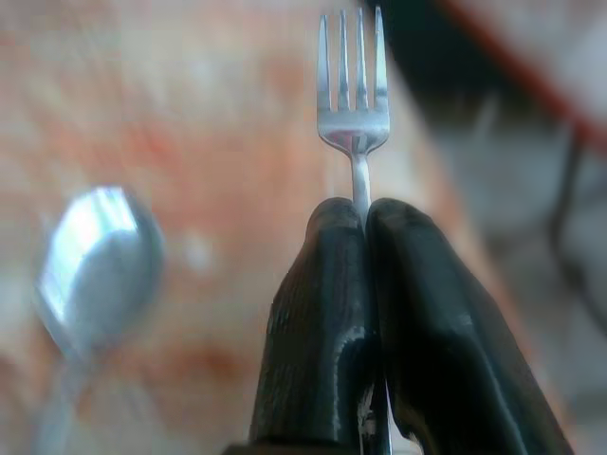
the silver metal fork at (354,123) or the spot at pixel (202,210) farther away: spot at pixel (202,210)
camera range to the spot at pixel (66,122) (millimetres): 197
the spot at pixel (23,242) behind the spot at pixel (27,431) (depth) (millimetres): 36
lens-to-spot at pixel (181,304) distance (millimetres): 137
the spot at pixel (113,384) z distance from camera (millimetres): 118
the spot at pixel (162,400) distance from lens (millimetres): 118
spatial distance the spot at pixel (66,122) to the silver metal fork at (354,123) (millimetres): 159
